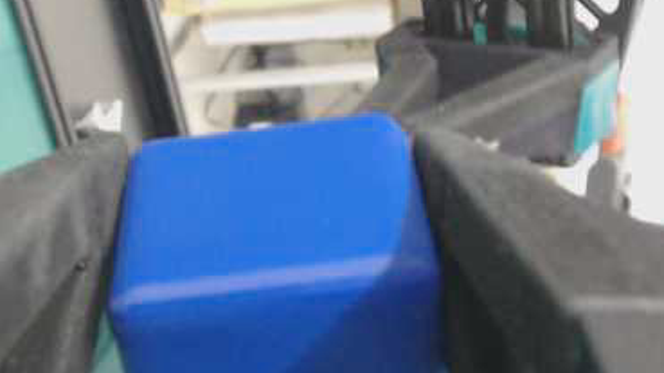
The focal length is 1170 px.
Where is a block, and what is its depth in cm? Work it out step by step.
Location: (278, 312)
Opposite edges: (115, 336), (438, 298)
Size in the image = √((438 − 115)² + (336 − 298)²) = 325 px
Real size ≈ 3.7 cm
Depth = focal length × real size / size in the image = 1170 × 3.7 / 325 = 13.3 cm
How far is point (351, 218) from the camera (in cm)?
14.0
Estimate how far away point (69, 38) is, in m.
0.715
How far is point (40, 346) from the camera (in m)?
0.128
